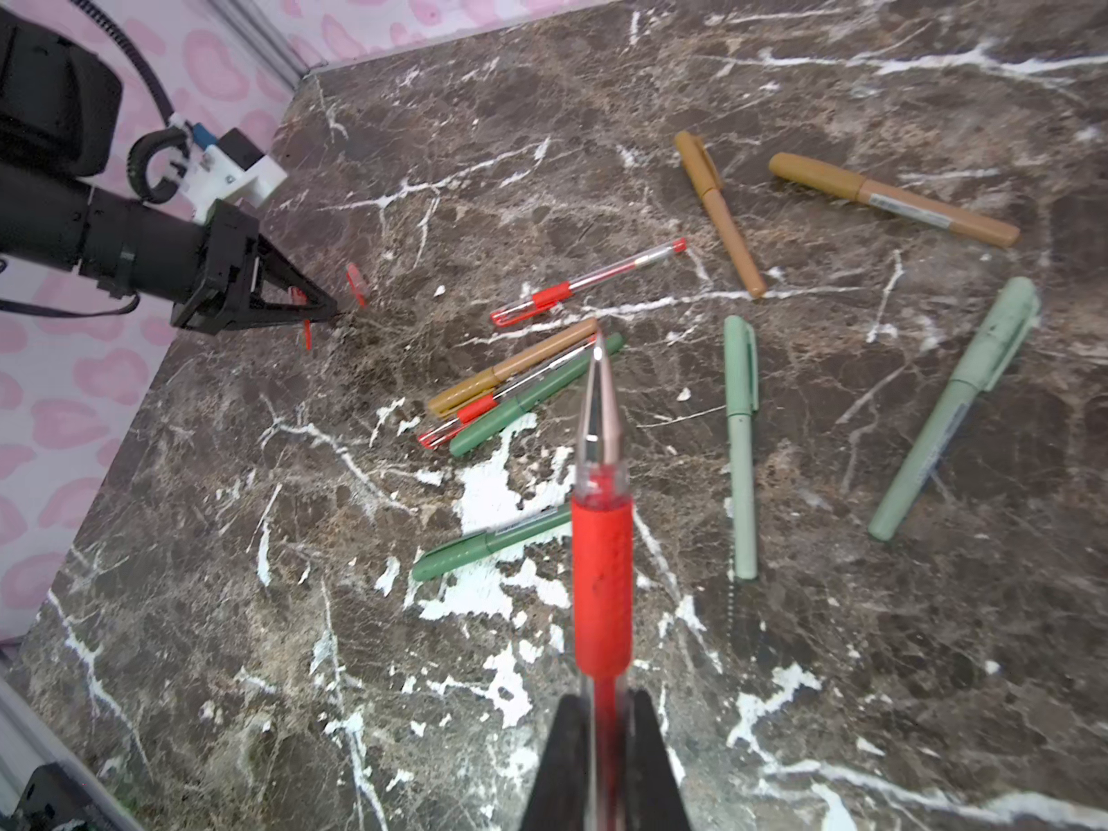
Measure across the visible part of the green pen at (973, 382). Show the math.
True size ≈ 13.7 cm
Opposite edges: (881, 540), (1032, 283)
Size in pixels = √((1032 - 881)² + (540 - 283)²) = 298 px
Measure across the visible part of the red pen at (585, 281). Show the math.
True size ≈ 14.8 cm
Opposite edges: (493, 322), (684, 239)
Size in pixels = √((684 - 493)² + (322 - 239)²) = 208 px
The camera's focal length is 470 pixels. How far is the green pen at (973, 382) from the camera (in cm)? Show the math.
Distance = focal length · true size / size in pixels = 470 · 13.7 / 298 = 21.6 cm
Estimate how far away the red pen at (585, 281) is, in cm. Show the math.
Distance = focal length · true size / size in pixels = 470 · 14.8 / 208 = 33.4 cm
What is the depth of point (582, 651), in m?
0.09
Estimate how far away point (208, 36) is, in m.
0.58
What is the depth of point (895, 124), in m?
0.29
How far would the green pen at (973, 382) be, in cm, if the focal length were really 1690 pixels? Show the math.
Distance = focal length · true size / size in pixels = 1690 · 13.7 / 298 = 77.7 cm
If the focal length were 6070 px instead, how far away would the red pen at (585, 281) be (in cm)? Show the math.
Distance = focal length · true size / size in pixels = 6070 · 14.8 / 208 = 431.9 cm
